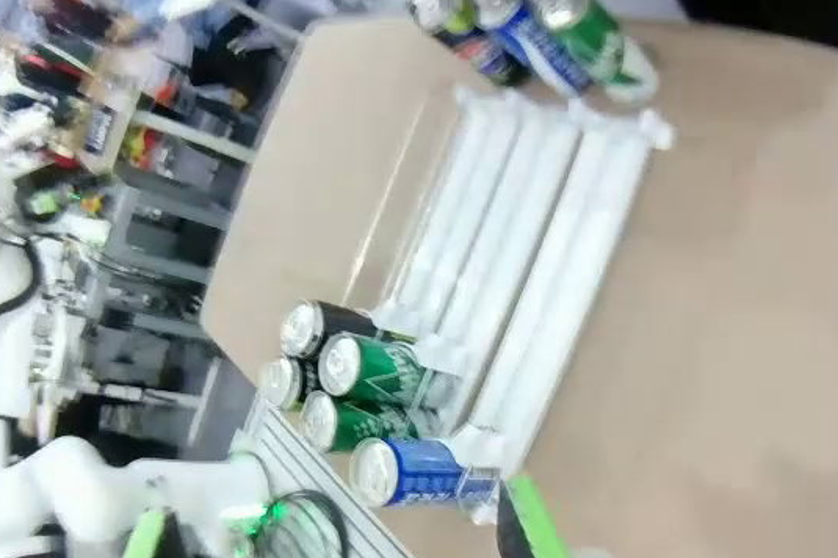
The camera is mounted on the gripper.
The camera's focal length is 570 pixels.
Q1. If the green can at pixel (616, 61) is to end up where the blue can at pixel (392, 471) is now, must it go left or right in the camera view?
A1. left

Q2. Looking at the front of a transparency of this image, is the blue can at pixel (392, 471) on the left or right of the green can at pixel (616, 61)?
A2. left

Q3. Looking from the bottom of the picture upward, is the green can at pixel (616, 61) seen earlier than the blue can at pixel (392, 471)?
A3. no

